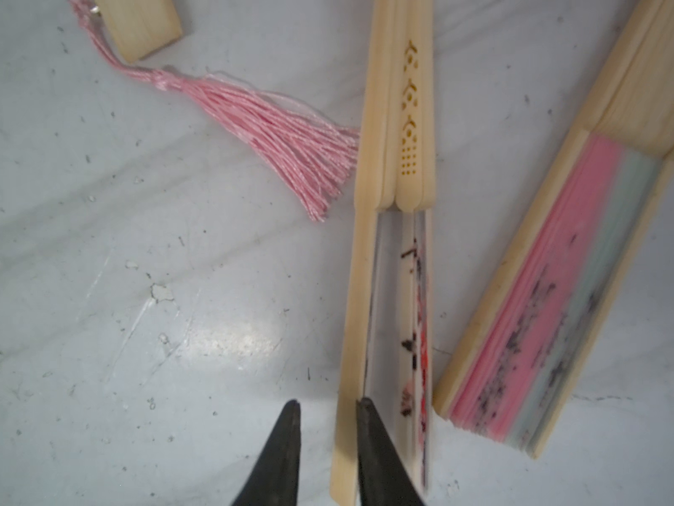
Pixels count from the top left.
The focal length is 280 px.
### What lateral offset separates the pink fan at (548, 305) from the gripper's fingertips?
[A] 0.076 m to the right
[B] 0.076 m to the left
A

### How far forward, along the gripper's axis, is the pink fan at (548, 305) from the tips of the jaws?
0.020 m

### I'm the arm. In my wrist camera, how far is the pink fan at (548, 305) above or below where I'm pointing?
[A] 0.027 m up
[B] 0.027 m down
A

